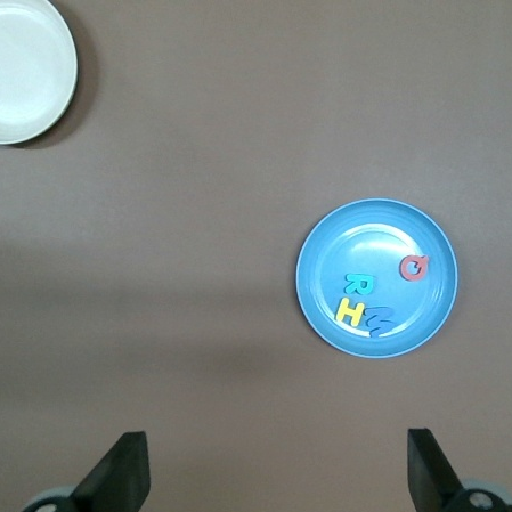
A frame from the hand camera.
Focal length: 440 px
### the blue plate seen at (378, 267) relative to the jaws, all three axes please
Report lengths in millimeters. Tell me briefly.
Move the gripper 103 mm right, 24 mm up and 400 mm forward.

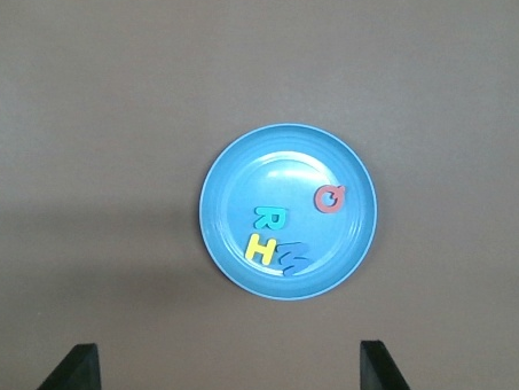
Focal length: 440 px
### the blue plate seen at (286, 202) relative to the jaws, all three axes please
Report lengths in millimeters. Tell me briefly.
Move the gripper 45 mm right, 1 mm up and 348 mm forward.

